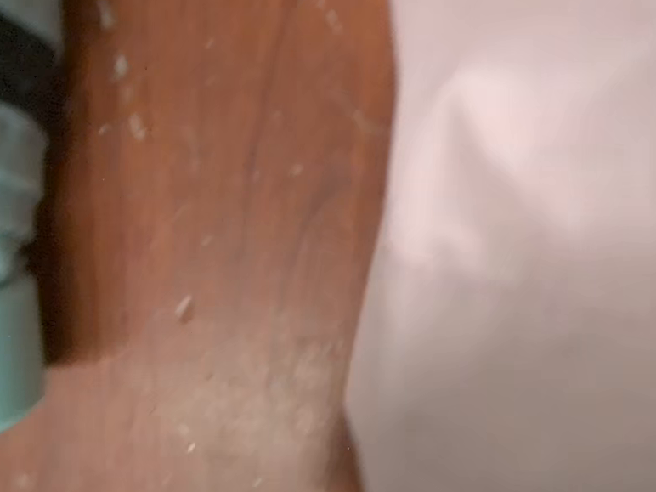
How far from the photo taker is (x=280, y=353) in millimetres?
112

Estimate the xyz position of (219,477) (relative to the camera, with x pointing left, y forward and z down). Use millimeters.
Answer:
(20, 122, 43)

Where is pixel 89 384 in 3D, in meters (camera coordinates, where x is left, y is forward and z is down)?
(0.045, 0.128, 0.026)

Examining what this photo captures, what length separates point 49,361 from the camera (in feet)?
0.427

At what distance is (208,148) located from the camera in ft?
0.360

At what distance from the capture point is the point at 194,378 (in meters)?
0.120

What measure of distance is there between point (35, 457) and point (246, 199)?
7.3 cm

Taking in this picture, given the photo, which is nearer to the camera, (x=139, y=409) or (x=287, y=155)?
(x=287, y=155)

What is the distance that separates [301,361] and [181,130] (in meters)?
0.044

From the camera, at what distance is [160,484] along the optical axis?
0.127 metres

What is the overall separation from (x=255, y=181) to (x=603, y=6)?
2.50 inches

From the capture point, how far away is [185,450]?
0.124 m

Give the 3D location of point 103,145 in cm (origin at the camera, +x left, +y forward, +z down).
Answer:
(3.8, 11.7, -1.7)

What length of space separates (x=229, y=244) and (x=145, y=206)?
0.017m

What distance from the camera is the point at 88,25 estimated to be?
0.113 metres

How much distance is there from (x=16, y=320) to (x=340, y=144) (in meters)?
0.060

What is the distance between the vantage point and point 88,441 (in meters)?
0.131

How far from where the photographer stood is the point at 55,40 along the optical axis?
0.106 meters

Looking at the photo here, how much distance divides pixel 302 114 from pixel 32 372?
0.064 m
